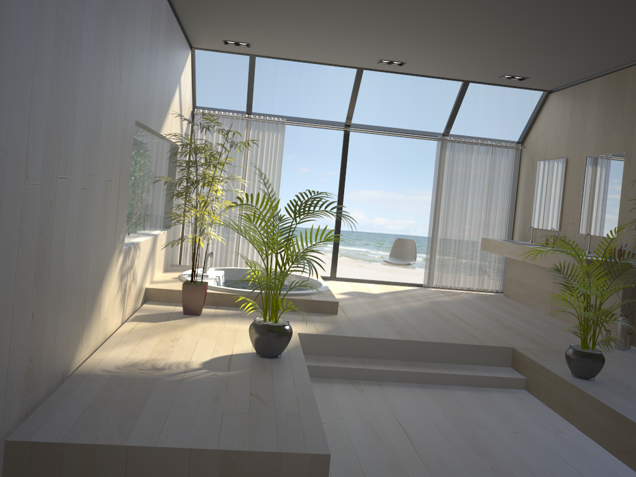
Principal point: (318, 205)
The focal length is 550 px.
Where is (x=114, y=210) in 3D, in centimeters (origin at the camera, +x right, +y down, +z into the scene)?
(-138, 3, 373)

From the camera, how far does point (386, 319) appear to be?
5292 millimetres

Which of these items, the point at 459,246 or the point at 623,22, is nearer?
the point at 623,22

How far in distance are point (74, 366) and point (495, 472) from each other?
2.41 meters

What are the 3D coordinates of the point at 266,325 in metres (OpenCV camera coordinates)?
(-0.34, 0.79, 3.65)

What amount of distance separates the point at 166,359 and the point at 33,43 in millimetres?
2057

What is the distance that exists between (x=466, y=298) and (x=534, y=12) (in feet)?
12.4

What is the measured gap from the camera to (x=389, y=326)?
5.01 m

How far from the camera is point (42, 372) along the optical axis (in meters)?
2.67

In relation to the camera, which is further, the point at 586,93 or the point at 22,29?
the point at 586,93

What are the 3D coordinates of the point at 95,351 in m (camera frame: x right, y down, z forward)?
(-1.41, 0.93, 3.50)

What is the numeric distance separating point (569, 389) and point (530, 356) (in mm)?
626

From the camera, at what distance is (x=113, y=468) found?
7.53ft

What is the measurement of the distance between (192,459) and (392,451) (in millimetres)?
1233

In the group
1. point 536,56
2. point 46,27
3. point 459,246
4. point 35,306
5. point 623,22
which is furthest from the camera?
point 459,246

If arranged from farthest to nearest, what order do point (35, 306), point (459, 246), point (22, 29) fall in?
point (459, 246) → point (35, 306) → point (22, 29)

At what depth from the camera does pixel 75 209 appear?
2.93m

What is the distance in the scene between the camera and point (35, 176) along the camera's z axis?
7.76ft

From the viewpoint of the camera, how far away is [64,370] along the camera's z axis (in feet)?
9.81

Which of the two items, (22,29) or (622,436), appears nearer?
(22,29)

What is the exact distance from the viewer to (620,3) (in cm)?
409

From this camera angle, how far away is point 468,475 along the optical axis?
2874 mm

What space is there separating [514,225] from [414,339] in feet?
12.4
